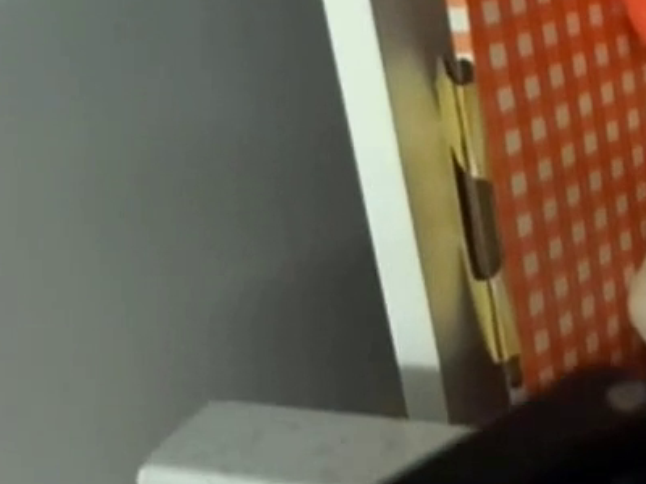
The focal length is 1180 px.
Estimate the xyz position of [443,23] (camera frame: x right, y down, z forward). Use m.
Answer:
(0.031, -0.056, 0.301)

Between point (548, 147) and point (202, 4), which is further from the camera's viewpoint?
point (202, 4)

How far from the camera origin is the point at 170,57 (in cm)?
40.4

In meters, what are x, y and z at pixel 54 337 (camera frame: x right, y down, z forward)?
(-0.076, 0.027, 0.373)

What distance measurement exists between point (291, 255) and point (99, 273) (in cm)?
9.5

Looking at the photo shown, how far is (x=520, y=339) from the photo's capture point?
0.969ft

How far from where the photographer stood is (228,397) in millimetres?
440

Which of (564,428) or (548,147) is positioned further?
(548,147)

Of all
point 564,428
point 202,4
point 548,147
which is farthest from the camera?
point 202,4

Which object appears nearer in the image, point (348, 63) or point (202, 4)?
point (348, 63)

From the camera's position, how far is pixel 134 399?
0.403 m

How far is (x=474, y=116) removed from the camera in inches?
10.76

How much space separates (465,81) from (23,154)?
0.145 m

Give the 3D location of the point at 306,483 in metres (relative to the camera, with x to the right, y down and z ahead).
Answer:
(-0.003, 0.053, 0.270)

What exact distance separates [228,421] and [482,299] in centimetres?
6.8

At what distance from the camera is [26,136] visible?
0.359 meters

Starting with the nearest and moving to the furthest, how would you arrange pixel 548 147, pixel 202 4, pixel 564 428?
pixel 564 428 < pixel 548 147 < pixel 202 4

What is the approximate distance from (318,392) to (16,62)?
0.187 m

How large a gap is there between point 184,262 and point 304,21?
0.355 ft

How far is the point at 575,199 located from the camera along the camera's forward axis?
30.0 centimetres

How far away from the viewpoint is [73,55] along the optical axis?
0.371 m

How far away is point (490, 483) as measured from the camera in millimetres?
107

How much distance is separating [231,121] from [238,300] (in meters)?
0.064
